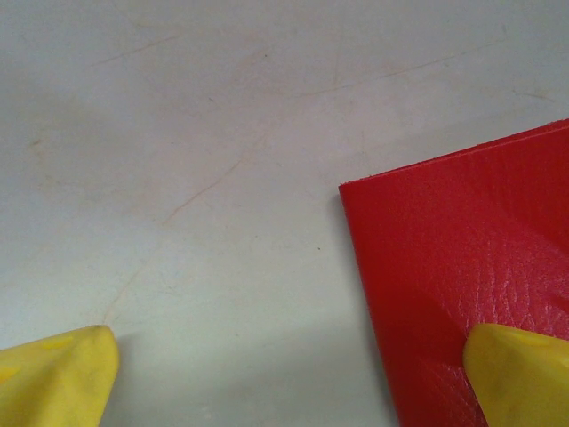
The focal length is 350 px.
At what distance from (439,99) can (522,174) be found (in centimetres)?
3.2

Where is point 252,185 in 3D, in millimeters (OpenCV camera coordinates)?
(-9, -8, 103)

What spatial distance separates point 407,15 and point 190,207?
0.086m

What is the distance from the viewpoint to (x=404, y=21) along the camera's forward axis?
0.103 meters

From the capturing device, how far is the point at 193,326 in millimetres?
103

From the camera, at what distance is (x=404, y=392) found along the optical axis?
0.324ft

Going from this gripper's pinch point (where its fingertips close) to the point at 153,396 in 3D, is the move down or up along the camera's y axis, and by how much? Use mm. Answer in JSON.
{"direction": "down", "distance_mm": 20}

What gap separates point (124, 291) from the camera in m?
0.102

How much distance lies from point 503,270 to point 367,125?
0.056 m

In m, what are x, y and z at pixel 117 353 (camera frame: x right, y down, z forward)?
(-0.046, 0.039, 0.095)

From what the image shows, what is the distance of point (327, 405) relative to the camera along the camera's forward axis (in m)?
0.105

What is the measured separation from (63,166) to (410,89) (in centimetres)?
10.5

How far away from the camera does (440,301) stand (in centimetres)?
9.7

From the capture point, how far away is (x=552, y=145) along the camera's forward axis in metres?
0.096

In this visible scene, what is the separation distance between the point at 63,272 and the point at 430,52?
0.127m

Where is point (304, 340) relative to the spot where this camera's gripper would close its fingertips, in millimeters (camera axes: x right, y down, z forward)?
(4, 3, 11)

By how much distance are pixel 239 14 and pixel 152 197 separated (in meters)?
0.059

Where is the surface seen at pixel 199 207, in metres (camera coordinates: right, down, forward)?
(-0.025, -0.002, 0.103)

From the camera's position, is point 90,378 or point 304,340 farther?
point 304,340

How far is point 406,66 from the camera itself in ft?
0.340

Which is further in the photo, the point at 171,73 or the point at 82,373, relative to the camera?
the point at 171,73

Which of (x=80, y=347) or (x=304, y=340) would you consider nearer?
(x=80, y=347)

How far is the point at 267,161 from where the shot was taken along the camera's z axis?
103 mm

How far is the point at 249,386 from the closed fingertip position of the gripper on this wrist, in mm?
23

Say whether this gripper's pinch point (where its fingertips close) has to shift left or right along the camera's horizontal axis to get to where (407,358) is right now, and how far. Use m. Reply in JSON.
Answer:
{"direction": "right", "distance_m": 0.033}
